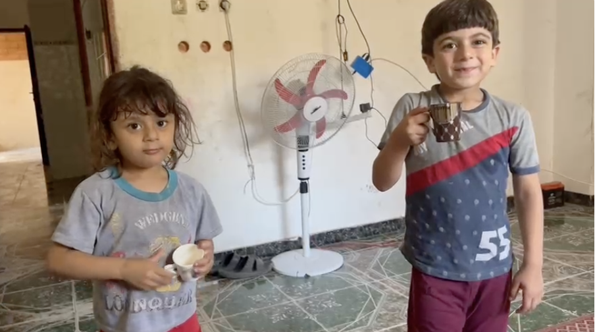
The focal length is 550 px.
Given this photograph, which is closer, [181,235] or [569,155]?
[181,235]

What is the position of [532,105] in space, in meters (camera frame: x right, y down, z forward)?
(1.56, -0.40, 3.62)

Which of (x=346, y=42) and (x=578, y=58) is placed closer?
(x=346, y=42)

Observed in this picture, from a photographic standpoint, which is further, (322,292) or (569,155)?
(569,155)

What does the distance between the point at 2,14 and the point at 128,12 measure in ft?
19.6

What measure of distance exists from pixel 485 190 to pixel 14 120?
12078 mm

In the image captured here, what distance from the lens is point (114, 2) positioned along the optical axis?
240 centimetres

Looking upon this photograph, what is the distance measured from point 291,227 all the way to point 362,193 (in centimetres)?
48

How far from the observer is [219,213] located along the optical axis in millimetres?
2779

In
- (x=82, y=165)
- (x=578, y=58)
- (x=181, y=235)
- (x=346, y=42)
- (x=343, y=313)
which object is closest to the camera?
(x=181, y=235)

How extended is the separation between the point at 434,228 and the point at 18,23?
774 cm

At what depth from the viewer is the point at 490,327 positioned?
1211mm

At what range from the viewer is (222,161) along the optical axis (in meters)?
2.74

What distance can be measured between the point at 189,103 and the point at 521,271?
5.96ft

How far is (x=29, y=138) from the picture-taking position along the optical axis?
11383 mm

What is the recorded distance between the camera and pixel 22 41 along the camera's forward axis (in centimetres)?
1177

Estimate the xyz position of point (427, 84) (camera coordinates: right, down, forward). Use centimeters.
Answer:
(77, -48, 324)

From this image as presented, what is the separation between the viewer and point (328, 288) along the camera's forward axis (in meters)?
2.42

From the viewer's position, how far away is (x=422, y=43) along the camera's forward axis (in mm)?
1206

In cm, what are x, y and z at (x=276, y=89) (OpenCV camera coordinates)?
(-10, -35, 250)

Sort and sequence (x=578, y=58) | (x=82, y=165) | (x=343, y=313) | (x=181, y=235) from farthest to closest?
(x=82, y=165) → (x=578, y=58) → (x=343, y=313) → (x=181, y=235)

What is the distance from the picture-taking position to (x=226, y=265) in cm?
269

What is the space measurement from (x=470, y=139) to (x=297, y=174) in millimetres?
1622
